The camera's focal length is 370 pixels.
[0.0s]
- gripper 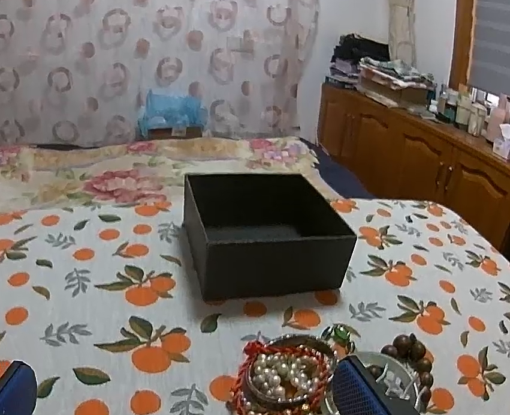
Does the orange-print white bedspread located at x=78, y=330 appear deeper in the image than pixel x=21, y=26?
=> No
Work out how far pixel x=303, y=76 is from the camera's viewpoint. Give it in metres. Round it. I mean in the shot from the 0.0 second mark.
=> 2.3
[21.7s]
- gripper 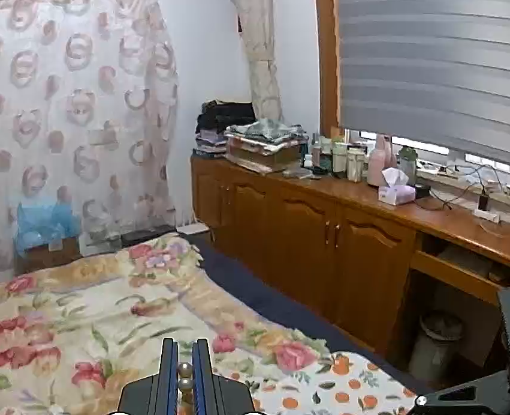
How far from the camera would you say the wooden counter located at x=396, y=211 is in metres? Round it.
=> 1.4
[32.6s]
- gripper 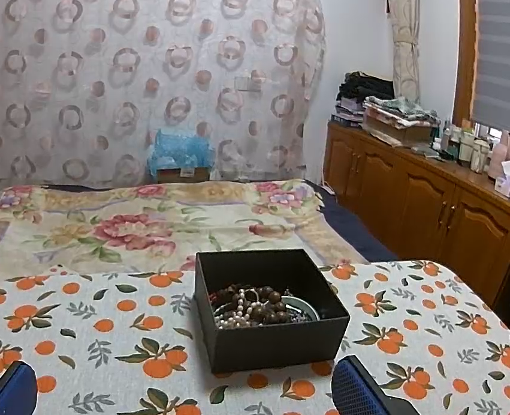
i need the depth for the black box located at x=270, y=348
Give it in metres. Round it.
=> 0.3
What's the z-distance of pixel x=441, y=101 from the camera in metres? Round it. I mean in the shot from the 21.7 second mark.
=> 1.6
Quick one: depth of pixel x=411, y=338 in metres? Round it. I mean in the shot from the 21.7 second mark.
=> 1.6
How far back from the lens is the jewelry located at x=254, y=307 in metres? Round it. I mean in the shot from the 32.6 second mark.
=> 0.3
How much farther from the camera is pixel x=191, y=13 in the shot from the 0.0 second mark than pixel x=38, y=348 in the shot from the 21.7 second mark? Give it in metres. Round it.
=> 1.1
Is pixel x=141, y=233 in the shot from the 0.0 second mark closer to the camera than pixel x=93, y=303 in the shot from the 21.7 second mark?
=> Yes
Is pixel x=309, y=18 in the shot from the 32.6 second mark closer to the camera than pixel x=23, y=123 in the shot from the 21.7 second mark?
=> No
